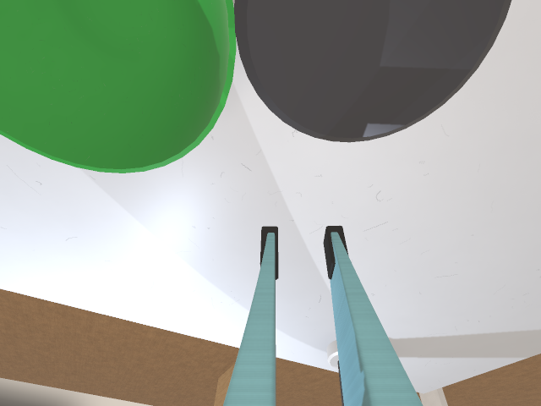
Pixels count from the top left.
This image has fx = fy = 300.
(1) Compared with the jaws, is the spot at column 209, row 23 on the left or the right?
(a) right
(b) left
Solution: (b)
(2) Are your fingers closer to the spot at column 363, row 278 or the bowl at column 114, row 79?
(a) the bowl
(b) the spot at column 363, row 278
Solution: (a)
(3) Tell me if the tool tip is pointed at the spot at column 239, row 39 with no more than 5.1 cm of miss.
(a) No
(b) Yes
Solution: (a)
